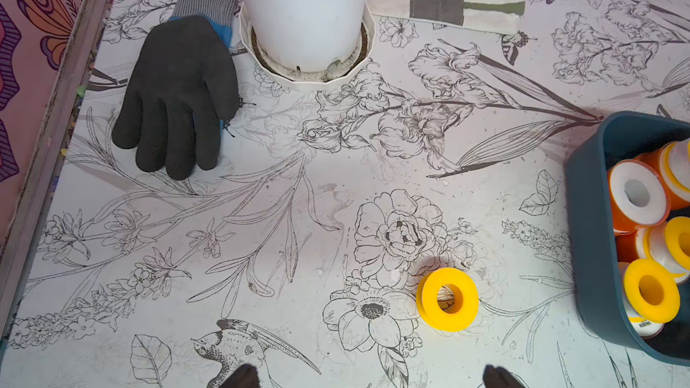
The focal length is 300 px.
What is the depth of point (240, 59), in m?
0.368
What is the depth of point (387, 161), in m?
0.353
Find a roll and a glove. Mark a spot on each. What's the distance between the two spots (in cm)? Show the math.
Roll: at (637, 192), depth ≈ 32.3 cm
Glove: at (182, 94), depth ≈ 31.7 cm
Difference across the image ≈ 50.6 cm
Depth difference = 32.3 - 31.7 = 0.6 cm
Straight-line distance = √(difference across the image² + depth difference²) = √(50.6² + 0.6²) = 50.6 cm
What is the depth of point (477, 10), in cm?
42.2
